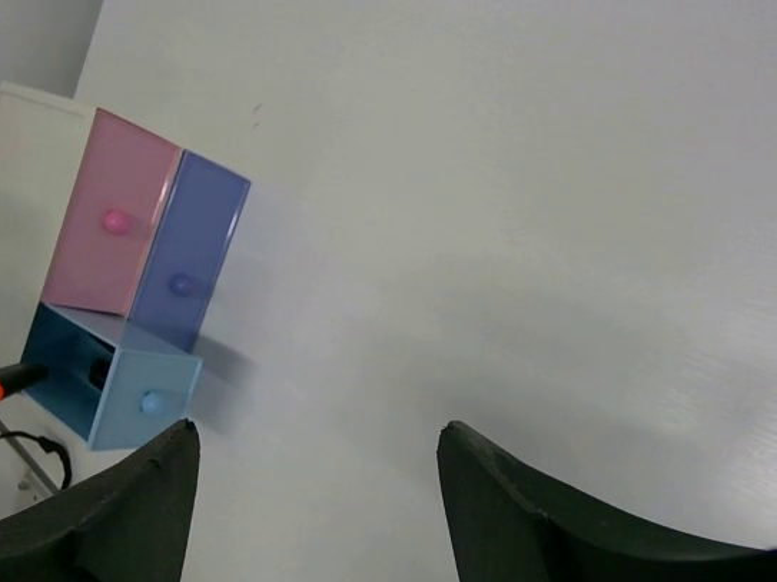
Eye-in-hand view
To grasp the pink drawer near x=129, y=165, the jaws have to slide left.
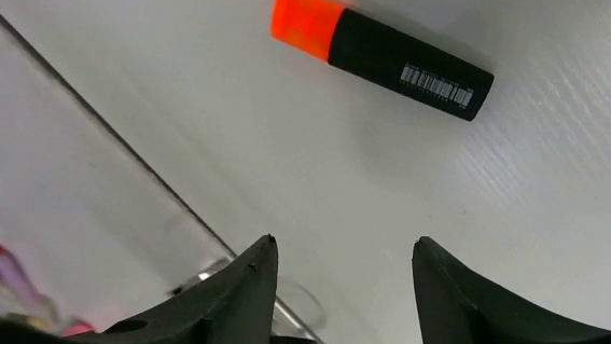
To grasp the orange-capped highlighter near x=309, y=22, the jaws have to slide left.
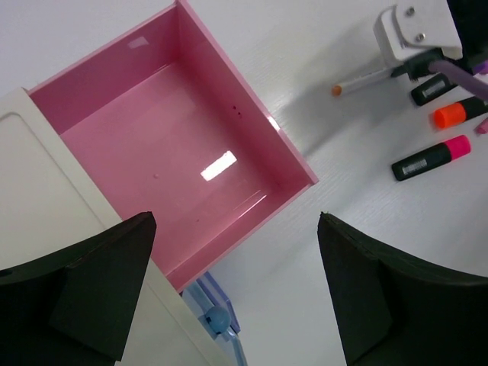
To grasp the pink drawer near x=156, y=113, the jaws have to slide left.
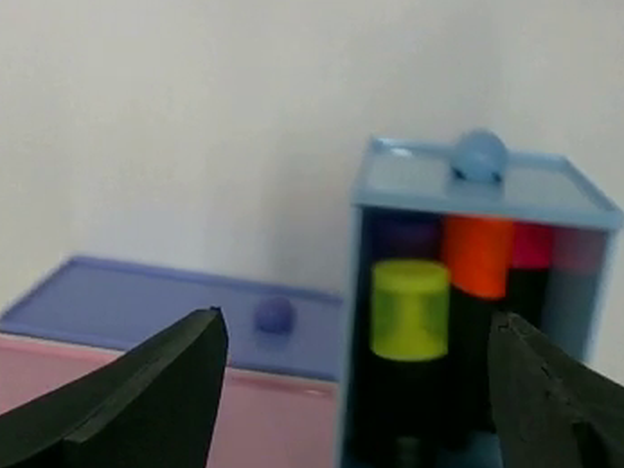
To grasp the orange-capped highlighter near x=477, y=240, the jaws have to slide right.
